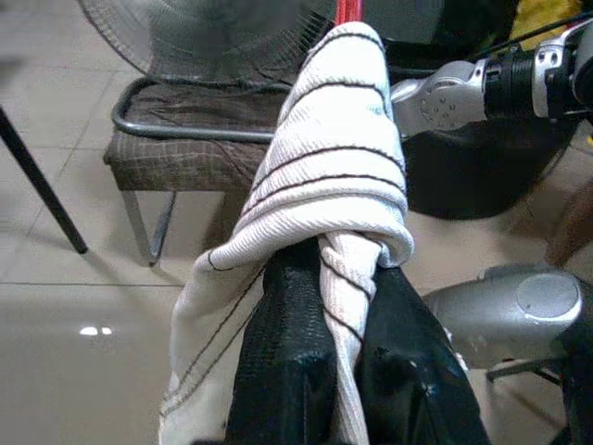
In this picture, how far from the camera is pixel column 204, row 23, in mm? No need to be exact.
about 693 mm

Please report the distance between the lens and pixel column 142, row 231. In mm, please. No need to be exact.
about 926 mm

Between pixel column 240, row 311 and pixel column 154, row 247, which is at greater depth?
pixel column 154, row 247

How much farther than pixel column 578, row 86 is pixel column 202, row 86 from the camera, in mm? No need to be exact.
about 602 mm

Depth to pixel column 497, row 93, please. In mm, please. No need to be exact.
about 339 mm

